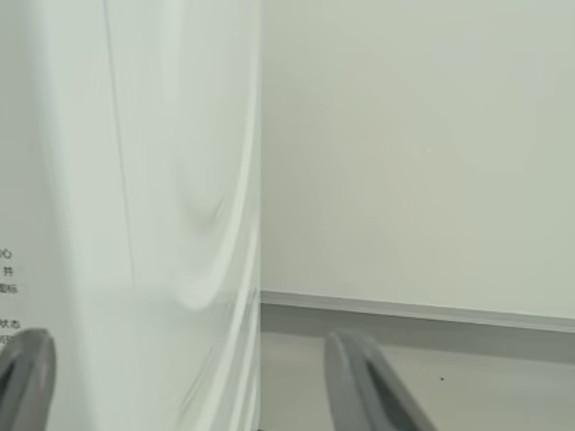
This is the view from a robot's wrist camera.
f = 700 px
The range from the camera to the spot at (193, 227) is 36.8 cm.
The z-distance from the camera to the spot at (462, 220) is 87.7 cm.
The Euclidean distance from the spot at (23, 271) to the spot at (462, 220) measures 73.0 cm.
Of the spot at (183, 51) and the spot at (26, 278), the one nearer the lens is the spot at (26, 278).
